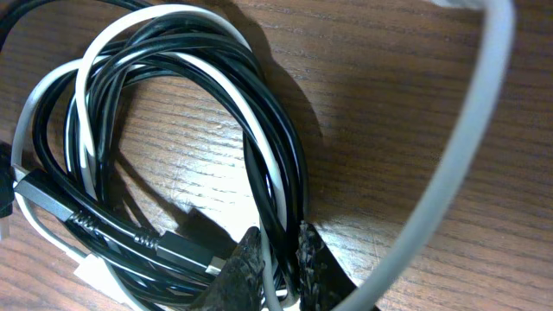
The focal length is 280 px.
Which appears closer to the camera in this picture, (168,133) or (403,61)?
(403,61)

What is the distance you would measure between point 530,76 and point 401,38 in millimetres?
39

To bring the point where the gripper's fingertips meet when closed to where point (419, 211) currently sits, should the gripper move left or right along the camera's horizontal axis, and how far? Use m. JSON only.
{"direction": "right", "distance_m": 0.050}

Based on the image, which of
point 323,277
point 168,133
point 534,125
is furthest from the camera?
point 168,133

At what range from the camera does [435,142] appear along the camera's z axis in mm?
92

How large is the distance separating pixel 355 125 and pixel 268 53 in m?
0.04

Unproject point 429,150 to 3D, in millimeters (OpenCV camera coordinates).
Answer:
(51, -1, 92)

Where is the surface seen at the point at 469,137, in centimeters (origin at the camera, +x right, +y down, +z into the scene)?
(6.3, -0.5, 8.9)

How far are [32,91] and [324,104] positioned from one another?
0.13 meters

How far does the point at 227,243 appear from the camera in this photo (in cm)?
11.7

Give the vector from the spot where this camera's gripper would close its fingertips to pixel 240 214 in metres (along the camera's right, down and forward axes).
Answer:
(-0.013, -0.011, 0.018)

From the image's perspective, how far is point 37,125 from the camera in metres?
0.12

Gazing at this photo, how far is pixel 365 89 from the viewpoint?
9.3cm

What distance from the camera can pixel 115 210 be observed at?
0.415 ft

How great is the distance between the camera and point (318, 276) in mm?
62

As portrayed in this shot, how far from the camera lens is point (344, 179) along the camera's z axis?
3.96 inches

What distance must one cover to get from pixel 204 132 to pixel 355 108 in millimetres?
57

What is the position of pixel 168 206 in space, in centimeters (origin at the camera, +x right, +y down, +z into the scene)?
(-4.5, 2.2, 12.0)

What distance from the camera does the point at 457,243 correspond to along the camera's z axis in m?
0.10

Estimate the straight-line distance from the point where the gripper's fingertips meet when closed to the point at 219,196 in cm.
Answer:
3.4

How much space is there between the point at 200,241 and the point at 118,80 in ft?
0.23

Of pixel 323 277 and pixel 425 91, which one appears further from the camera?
pixel 425 91

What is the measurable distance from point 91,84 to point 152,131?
0.090ft

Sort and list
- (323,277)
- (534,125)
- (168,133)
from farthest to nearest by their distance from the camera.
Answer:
(168,133) > (534,125) > (323,277)

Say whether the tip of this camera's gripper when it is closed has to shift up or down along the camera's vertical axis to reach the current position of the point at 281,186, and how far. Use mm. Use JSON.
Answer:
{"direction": "up", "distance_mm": 24}

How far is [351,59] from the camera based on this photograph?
0.09 m
